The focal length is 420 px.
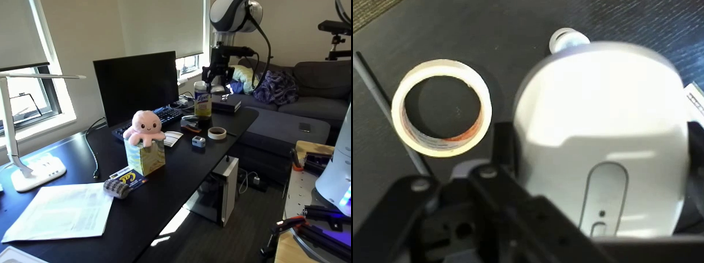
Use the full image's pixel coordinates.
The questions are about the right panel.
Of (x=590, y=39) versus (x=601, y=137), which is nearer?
(x=601, y=137)

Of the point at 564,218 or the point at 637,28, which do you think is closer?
the point at 564,218

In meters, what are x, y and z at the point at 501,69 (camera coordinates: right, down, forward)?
(-0.026, -0.061, 0.414)

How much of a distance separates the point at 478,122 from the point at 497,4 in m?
0.115

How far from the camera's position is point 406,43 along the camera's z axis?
1.289 feet

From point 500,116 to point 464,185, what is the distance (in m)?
0.310

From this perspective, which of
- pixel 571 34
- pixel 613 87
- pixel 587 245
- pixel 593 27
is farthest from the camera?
pixel 593 27

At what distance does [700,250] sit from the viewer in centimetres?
9.6

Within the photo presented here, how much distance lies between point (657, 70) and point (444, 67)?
27.3cm

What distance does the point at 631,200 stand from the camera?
0.489ft

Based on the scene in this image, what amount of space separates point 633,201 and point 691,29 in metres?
0.333

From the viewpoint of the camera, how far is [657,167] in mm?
147

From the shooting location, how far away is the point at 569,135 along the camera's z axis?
5.64 inches

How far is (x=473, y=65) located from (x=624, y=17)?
0.156 m

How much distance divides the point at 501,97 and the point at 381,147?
0.134m

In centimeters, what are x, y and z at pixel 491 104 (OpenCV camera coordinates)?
(-3.6, -2.6, 41.0)

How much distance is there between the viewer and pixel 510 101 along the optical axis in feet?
1.407

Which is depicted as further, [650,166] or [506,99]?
[506,99]

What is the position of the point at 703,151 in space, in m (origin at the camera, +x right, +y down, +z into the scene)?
(0.058, 0.007, 0.144)

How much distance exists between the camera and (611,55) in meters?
0.142

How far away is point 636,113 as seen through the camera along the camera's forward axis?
0.143 m

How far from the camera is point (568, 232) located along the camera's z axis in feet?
0.300

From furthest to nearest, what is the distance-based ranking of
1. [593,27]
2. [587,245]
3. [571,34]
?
[593,27] > [571,34] > [587,245]
